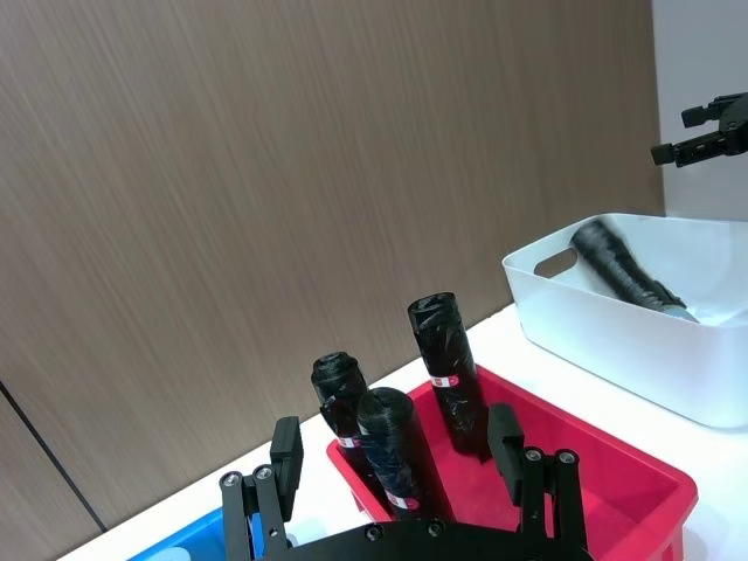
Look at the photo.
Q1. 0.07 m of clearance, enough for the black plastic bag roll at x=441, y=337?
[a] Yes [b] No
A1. a

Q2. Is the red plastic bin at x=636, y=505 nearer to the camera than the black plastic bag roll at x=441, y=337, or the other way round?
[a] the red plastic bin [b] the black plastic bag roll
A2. a

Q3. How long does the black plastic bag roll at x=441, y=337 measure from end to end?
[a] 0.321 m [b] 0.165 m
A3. b

